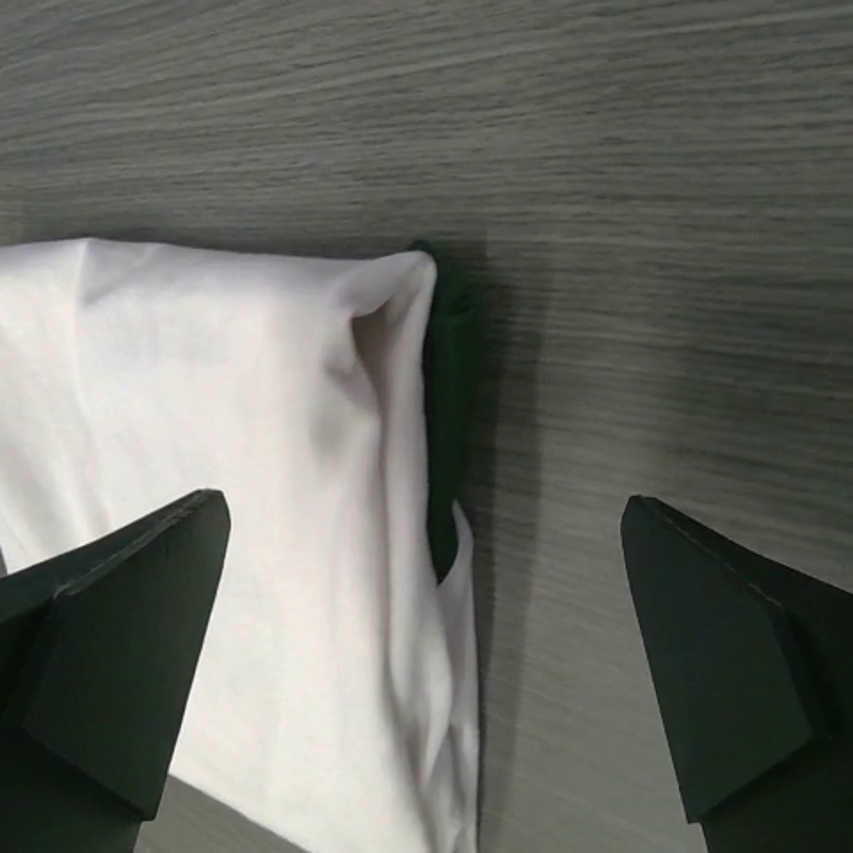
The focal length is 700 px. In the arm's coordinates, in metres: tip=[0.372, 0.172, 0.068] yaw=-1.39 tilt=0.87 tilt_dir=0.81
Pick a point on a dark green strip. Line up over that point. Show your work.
Dark green strip: at (450, 390)
Where the gripper would land: (526, 462)
Error right in the picture ≈ -0.016 m
Error up in the picture ≈ 0.020 m
Picture right, in the arm's axes = (cos(yaw), sin(yaw)) = (cos(-1.39), sin(-1.39)) = (0.180, -0.984)
Picture up, in the arm's axes = (-sin(yaw), cos(yaw)) = (0.984, 0.180)
Move = error right * picture right + error up * picture up = -0.016 * (0.180, -0.984) + 0.020 * (0.984, 0.180) = (0.017, 0.019) m
New position = tip + move = (0.372, 0.172) + (0.017, 0.019) = (0.389, 0.191) m
Length of the move = sqrt(0.017^2 + 0.019^2) = 0.025 m
Lined up before the move (within 0.02 m)? 0.025 >= 0.02, so no
